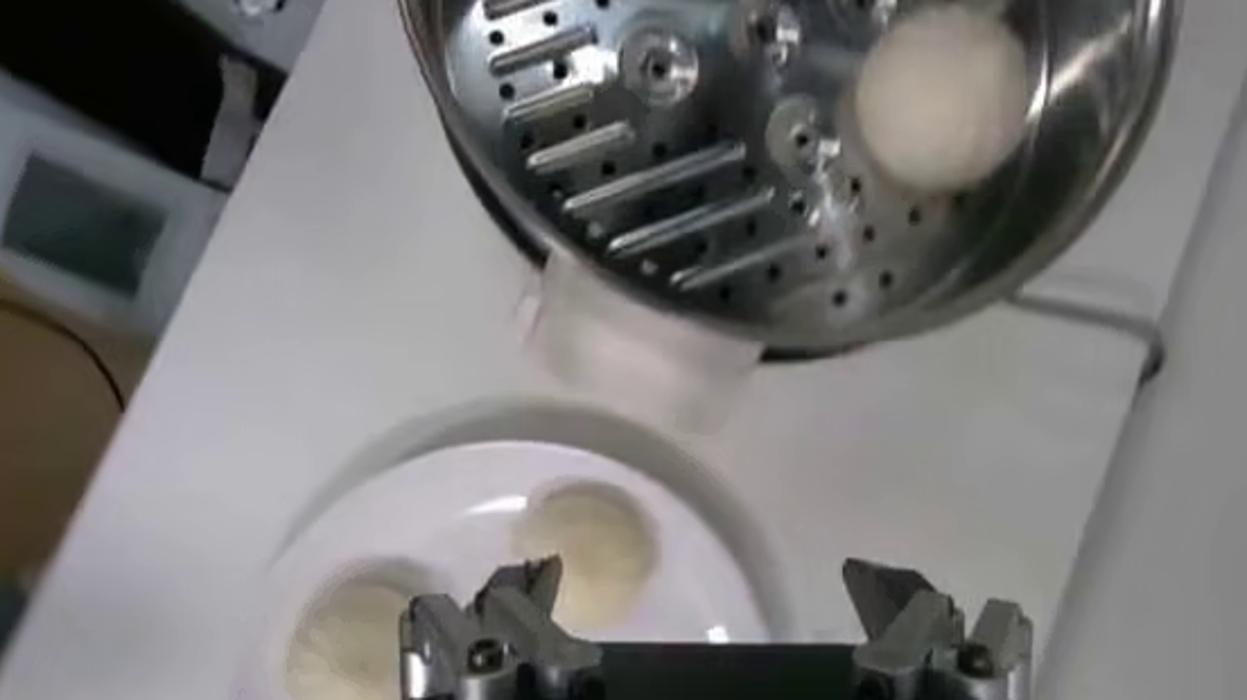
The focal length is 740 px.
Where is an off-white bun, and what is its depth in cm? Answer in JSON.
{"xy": [940, 95], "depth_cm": 30.3}
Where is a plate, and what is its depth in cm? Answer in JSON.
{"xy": [414, 531], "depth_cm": 43.5}
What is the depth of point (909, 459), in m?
0.492
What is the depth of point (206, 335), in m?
0.434
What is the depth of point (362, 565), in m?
0.429
